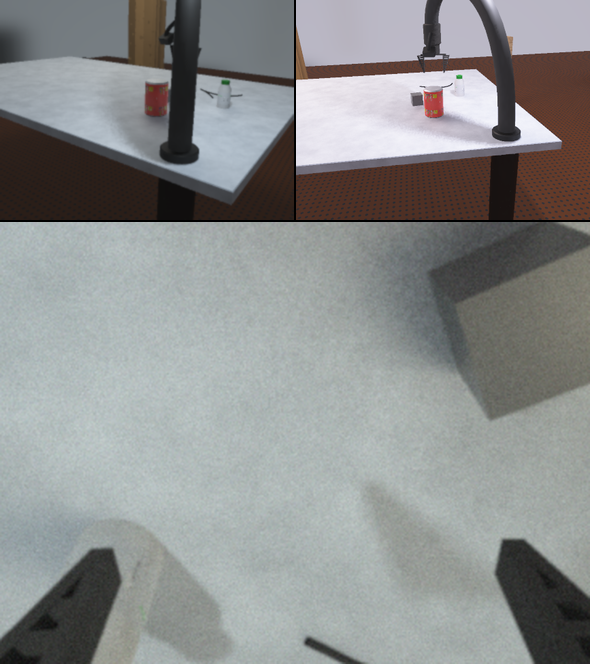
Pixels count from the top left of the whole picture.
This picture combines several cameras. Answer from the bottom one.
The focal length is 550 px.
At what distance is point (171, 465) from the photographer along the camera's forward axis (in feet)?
0.866

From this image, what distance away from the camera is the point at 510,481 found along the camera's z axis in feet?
0.879

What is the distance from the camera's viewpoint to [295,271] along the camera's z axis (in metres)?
0.221

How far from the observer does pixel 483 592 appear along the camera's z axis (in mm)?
304

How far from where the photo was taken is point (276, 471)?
0.266 meters

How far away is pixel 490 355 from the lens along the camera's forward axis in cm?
18.8

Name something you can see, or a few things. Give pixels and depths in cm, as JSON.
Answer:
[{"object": "block", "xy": [530, 315], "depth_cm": 18.2}]

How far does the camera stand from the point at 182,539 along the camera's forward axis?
28.6cm

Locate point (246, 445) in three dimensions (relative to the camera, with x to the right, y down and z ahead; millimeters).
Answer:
(-23, 1, 258)

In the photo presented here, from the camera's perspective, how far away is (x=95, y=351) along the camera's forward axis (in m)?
0.237
